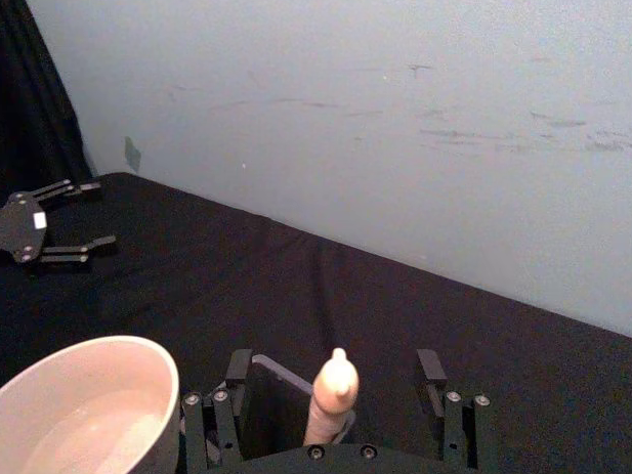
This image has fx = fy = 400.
How far does the surface at (28,217) lie from the point of view of this shot?
(a) 14 inches (b) 3 inches (c) 7 inches (d) 30 inches
-> a
Can you estimate how far the spoon seen at (333,399) is from the surface at (28,217)?
(a) 6 inches (b) 13 inches (c) 1 inch (d) 3 inches
-> b
At what distance from the camera does the spoon seen at (333,399) appear?
(a) 3 inches (b) 6 inches
-> b
Measure how far the surface at (152,429) and the surface at (168,175) are from each other.
(a) 21 inches (b) 100 inches (c) 35 inches (d) 59 inches
-> a
The surface at (333,415) to the surface at (505,156), how far?
(a) 12 inches (b) 90 inches (c) 23 inches (d) 45 inches
-> a
Guess how far the surface at (333,415) is from the lens.
(a) 3 inches (b) 6 inches (c) 2 inches
-> b
how about the surface at (505,156), is it farther than 7 inches from the camera
(a) No (b) Yes
-> b
